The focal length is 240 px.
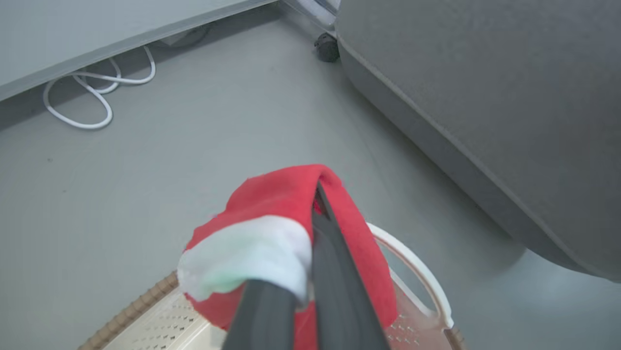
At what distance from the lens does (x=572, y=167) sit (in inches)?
9.34

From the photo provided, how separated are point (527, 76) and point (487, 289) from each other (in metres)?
0.32

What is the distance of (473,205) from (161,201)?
533 millimetres

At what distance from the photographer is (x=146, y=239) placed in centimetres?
32.9

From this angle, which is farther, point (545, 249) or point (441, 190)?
point (441, 190)

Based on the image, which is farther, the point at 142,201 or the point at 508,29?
the point at 142,201

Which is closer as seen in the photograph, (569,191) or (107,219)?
(569,191)

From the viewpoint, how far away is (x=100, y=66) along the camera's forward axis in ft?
1.44

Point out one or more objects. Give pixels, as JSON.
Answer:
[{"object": "looped white cable", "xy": [92, 92]}]

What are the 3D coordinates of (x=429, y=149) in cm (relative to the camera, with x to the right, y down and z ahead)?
(20.2, -2.9, 40.1)

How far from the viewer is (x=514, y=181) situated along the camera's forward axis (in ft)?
0.96

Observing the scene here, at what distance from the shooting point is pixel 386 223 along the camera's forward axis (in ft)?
1.31

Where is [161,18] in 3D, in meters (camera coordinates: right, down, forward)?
(-0.263, -0.261, 0.405)

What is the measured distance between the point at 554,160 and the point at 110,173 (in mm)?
591

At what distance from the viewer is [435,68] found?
30.5 centimetres

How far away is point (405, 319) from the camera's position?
0.750 feet

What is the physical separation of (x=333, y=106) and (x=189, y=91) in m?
0.29

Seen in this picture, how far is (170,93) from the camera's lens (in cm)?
44.9
